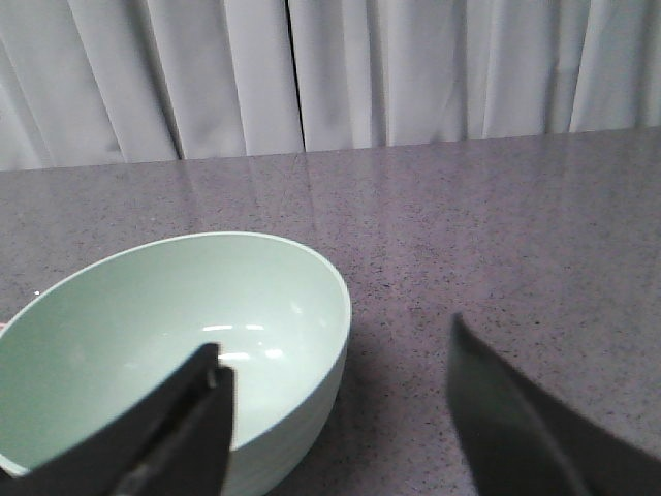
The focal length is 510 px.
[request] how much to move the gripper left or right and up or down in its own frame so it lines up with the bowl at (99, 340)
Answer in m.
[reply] It's 0.156m to the left and 0.114m down.
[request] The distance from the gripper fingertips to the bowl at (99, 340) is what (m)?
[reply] The gap is 0.275m.
